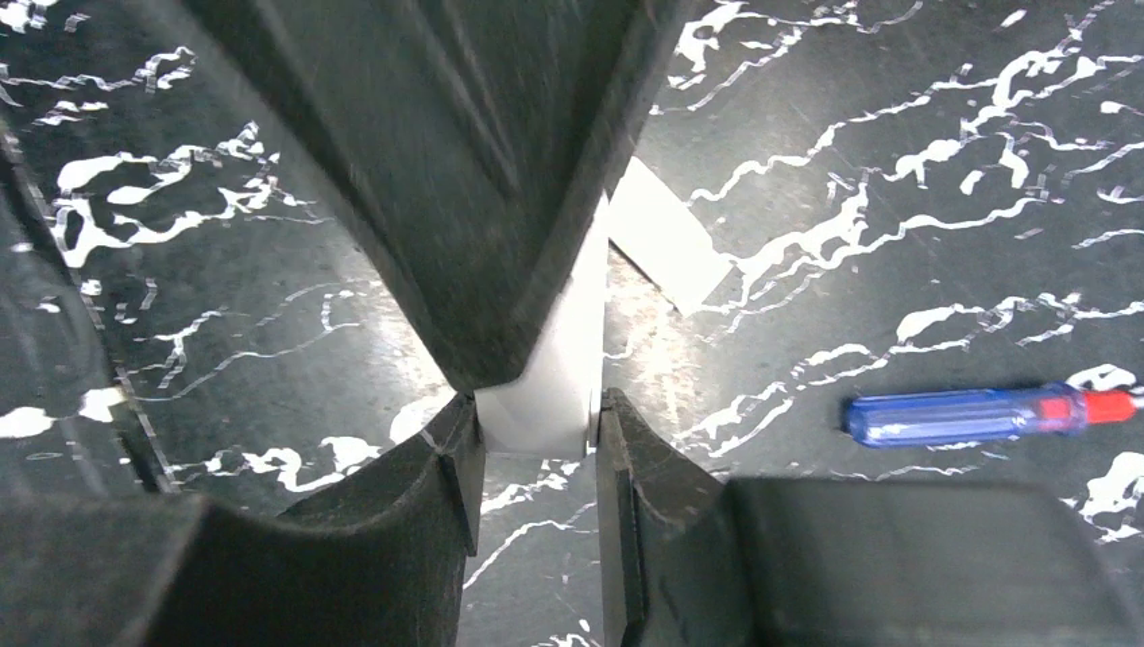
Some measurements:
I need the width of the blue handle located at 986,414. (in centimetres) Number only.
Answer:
2.2
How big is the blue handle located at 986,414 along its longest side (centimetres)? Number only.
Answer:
10.0
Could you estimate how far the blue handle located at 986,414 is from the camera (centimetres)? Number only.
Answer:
25.1
